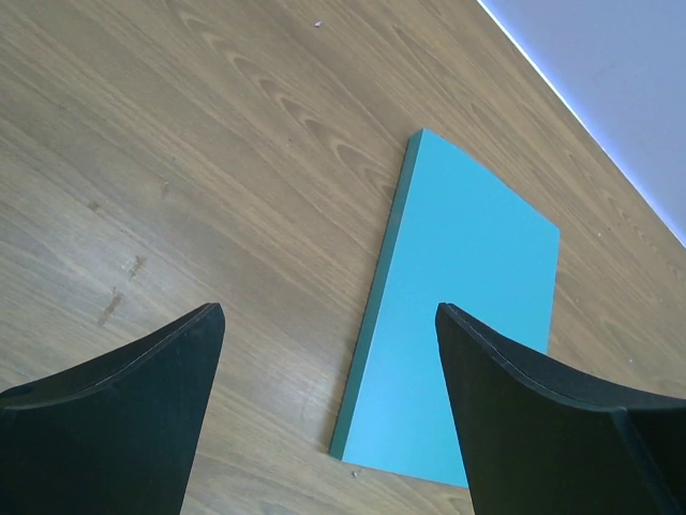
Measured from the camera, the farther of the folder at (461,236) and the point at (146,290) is the folder at (461,236).
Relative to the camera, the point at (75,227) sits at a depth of 27.7 cm.
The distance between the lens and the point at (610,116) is 56.8 cm.
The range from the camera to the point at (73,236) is 27.5 cm.
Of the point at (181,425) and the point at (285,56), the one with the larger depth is the point at (285,56).
